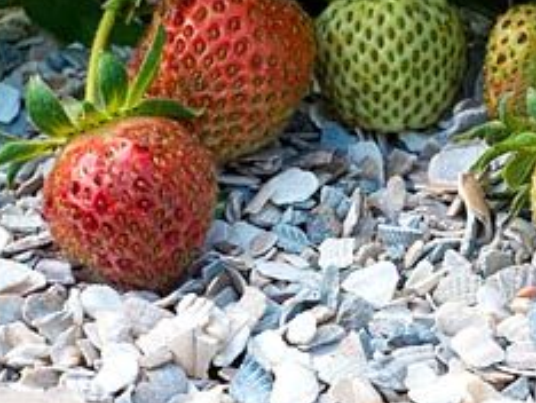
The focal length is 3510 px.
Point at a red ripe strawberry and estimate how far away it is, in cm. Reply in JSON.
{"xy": [234, 58], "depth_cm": 62.3}
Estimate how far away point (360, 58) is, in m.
0.637
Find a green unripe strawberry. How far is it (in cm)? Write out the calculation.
Position in the image: (392, 60)
Endpoints: (319, 72), (466, 46)
Size in pixels = √((466 − 319)² + (72 − 46)²) = 149 px
Physical size ≈ 2.7 cm
Distance = focal length × physical size / size in pixels = 3510 × 2.7 / 149 = 63.6 cm
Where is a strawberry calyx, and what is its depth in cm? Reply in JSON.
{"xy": [90, 108], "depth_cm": 61.0}
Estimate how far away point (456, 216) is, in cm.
62.3
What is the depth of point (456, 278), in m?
0.605
